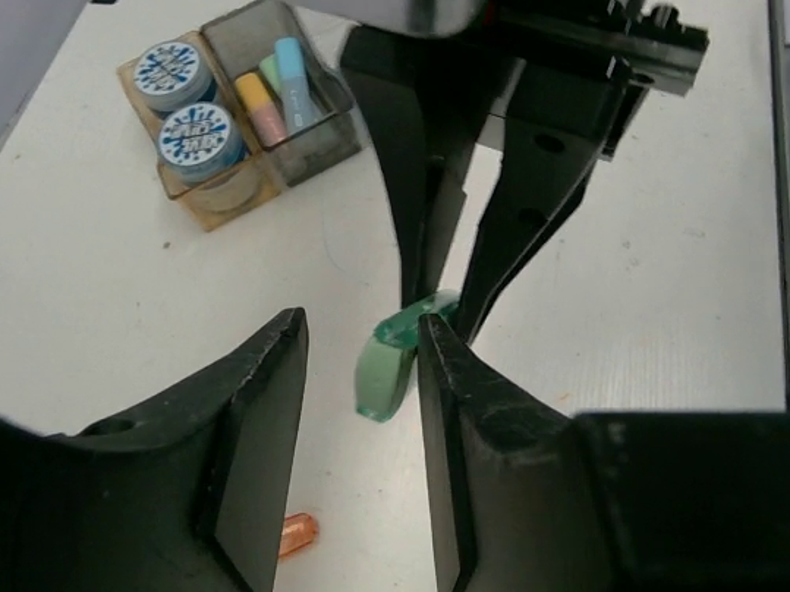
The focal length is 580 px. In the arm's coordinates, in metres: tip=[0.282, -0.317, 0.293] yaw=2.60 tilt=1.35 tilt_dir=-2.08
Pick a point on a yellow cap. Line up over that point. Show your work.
Yellow cap: at (249, 87)
Going straight down, the gripper lands at: (360, 327)
Error right in the image ~ -0.154 m
Error up in the image ~ 0.329 m
Image right, in the arm's axes = (cos(yaw), sin(yaw)) = (cos(2.60), sin(2.60)) = (-0.857, 0.516)
Image up, in the arm's axes = (-sin(yaw), cos(yaw)) = (-0.516, -0.857)
Move = error right * image right + error up * image up = -0.154 * (-0.857, 0.516) + 0.329 * (-0.516, -0.857) = (-0.038, -0.361) m
New position = tip + move = (0.282, -0.317) + (-0.038, -0.361) = (0.244, -0.678) m
Length of the move = sqrt((-0.038)**2 + (-0.361)**2) = 0.363 m
Lined up already (within 0.02 m)? 0.363 >= 0.02, so no
